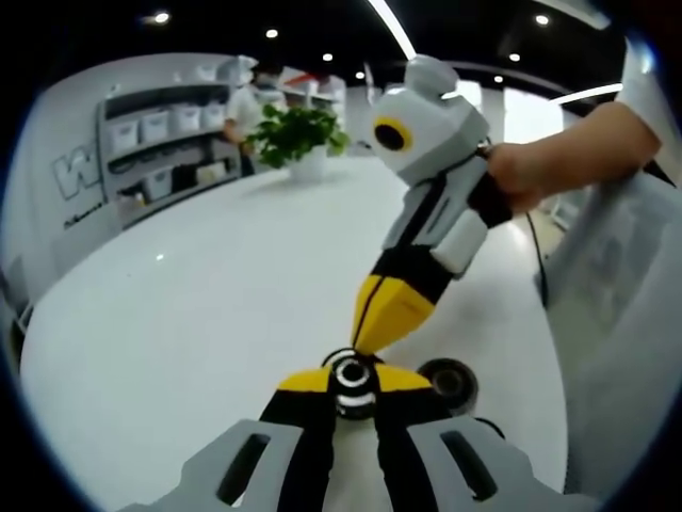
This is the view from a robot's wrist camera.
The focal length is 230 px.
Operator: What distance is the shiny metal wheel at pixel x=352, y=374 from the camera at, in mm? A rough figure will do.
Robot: 116 mm
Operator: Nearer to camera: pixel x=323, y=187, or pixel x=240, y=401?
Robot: pixel x=240, y=401
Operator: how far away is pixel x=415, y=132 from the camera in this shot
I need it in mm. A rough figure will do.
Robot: 118 mm
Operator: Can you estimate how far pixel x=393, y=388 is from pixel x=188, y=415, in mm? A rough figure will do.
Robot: 142 mm
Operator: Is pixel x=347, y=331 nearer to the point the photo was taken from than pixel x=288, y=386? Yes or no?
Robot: no
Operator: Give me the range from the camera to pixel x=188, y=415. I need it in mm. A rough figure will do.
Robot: 100 mm
